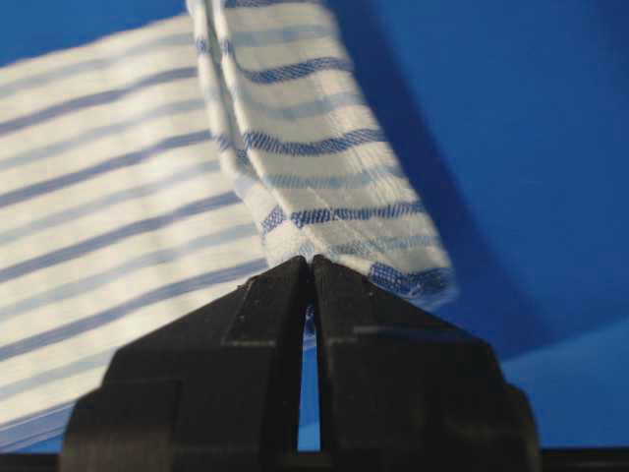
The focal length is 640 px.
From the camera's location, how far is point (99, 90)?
252 mm

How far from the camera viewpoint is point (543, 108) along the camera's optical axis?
24.4 centimetres

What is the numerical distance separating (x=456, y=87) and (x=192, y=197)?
110mm

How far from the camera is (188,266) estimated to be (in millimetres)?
233

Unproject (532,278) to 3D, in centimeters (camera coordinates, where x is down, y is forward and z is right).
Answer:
(1.2, 22.8, 7.9)

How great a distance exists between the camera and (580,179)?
0.236m

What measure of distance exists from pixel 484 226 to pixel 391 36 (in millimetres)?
86

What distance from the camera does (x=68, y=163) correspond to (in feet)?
0.800

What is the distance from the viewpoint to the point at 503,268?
229mm

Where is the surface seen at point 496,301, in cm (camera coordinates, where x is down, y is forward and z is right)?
(2.0, 22.6, 6.6)

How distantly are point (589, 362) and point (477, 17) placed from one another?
14.0 cm

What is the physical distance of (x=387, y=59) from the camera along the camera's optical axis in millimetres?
253

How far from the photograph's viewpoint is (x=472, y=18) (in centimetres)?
25.6

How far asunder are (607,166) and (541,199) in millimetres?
28

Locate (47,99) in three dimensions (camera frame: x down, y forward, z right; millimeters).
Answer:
(-57, 251, -103)

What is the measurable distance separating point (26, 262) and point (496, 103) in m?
0.186

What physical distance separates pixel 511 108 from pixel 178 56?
13.2 centimetres

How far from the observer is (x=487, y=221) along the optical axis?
9.21 inches
